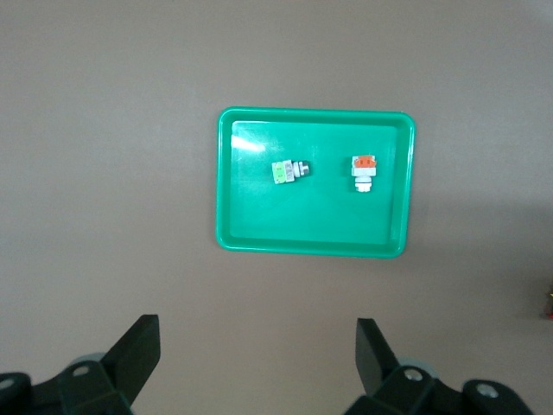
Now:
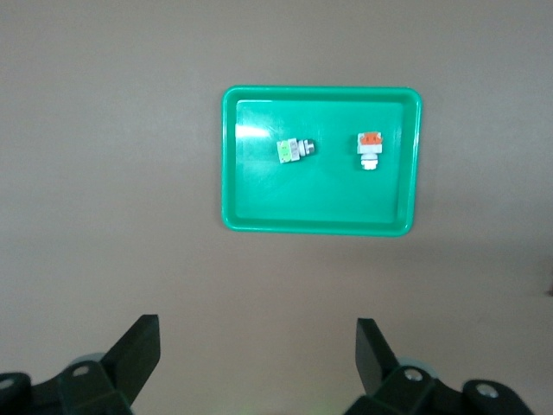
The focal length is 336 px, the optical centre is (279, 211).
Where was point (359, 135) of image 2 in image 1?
[354, 158]
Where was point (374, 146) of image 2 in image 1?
[368, 169]
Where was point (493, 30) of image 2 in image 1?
[485, 59]
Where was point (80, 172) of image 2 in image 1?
[74, 189]
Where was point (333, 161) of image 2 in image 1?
[327, 182]
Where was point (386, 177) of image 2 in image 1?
[380, 199]
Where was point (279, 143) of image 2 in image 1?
[274, 165]
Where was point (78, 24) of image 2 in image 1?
[76, 43]
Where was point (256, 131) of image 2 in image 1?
[251, 152]
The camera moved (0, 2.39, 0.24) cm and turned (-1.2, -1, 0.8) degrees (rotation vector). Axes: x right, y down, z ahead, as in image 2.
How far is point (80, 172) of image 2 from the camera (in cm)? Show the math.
Same point in image 1: (74, 189)
Lens distortion: small
With the camera's turn undone = (74, 189) rotated by (1.2, 1, -0.8) degrees = (81, 185)
Shift in y = 185 - 172 = 13 px
Pixels from centre = 185 - 211 = -26 px
Depth = (focal length * move down - pixels from centre * move ahead) / shift = (336 * 2.39 - (-26) * 0.24) / 13 = (803.04 - (-6.24)) / 13 = 809.28 / 13 = 62.3 cm
